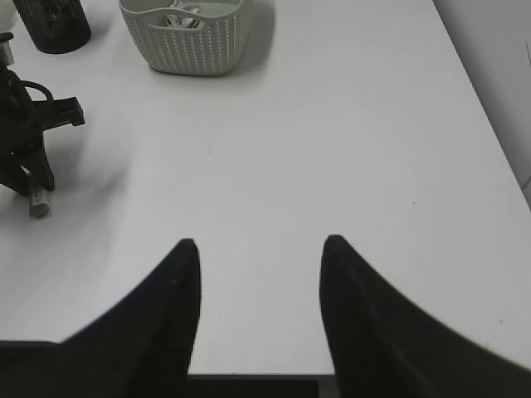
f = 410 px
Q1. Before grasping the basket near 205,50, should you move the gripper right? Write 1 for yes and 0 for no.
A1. 0

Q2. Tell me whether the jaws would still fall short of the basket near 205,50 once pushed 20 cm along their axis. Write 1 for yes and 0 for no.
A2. 1

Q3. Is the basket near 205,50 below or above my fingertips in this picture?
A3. above

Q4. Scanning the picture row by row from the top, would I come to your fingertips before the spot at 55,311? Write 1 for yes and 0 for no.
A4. 1

